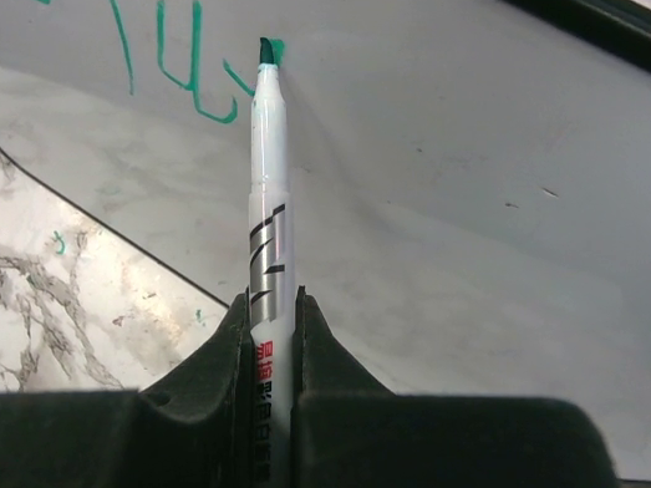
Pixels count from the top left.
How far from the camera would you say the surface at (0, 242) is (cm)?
36.2
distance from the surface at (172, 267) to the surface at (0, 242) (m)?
0.140
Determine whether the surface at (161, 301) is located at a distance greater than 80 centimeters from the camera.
No
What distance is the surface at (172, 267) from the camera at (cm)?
35.4
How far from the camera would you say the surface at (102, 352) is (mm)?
349
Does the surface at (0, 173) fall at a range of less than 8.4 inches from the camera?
No
